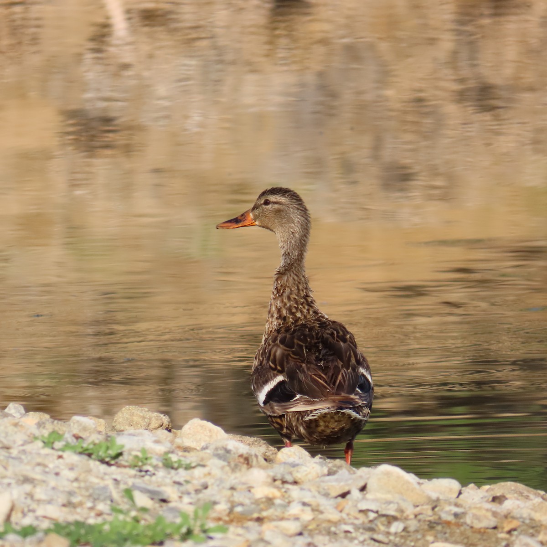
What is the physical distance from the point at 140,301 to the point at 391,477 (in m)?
14.6

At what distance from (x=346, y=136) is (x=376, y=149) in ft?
3.96

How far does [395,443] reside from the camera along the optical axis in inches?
569

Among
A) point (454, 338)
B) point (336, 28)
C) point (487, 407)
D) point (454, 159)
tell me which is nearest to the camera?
point (487, 407)

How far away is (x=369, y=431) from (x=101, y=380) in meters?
4.26

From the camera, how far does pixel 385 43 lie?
52.6m

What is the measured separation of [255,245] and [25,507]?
2204 cm

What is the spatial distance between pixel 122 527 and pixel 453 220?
84.7ft

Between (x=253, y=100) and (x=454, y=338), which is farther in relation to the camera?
(x=253, y=100)

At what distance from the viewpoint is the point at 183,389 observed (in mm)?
18187

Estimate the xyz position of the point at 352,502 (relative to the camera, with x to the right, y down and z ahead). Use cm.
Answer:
(33, 95, 1042)

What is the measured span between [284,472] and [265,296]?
14.2m

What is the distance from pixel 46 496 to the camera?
31.8 feet

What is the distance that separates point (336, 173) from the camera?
4087 centimetres

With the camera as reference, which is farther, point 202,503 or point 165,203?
point 165,203

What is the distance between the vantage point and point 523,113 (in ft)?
155

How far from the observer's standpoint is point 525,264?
27.8 metres

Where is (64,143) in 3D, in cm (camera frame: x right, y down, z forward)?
(-376, -234, 4519)

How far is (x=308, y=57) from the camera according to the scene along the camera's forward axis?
51812 mm

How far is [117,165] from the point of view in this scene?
43125 millimetres

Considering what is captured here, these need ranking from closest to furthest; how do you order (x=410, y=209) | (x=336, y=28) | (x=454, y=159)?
(x=410, y=209) → (x=454, y=159) → (x=336, y=28)

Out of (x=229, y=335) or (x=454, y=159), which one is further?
(x=454, y=159)

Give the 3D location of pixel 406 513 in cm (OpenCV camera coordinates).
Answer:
(55, 100, 1041)
